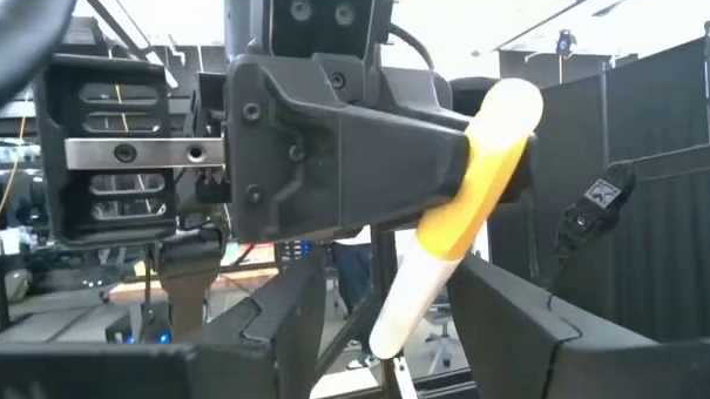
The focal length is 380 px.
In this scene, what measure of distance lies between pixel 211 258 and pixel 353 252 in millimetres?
1736

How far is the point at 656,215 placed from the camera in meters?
1.783

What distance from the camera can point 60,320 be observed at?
3.637 metres

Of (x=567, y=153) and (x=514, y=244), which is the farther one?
(x=514, y=244)

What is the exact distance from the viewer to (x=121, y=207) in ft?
0.408

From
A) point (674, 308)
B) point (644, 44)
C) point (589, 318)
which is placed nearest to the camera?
point (589, 318)

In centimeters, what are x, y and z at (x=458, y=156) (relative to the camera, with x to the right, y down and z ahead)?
(1.9, -0.8, 7.0)

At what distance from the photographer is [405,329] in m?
0.099

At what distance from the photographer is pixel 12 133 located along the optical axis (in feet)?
12.774

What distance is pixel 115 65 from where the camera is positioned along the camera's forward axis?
11.8 cm

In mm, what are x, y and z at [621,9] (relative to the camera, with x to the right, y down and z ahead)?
(2470, -1756, 3499)

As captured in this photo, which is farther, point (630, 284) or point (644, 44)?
point (644, 44)

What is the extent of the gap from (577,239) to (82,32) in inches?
193.17

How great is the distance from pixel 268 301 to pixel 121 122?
8.9 cm

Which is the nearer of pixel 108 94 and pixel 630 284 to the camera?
pixel 108 94

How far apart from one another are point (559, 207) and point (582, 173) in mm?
247

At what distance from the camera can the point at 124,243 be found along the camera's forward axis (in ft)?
0.396

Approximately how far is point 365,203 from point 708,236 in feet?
7.006

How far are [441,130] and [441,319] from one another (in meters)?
2.372

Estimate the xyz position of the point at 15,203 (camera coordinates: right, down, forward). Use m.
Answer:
(-3.442, 0.043, 3.808)

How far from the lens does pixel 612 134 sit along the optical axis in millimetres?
1891

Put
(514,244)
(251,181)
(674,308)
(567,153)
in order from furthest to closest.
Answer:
(514,244), (567,153), (674,308), (251,181)

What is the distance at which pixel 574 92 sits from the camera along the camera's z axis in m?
2.086
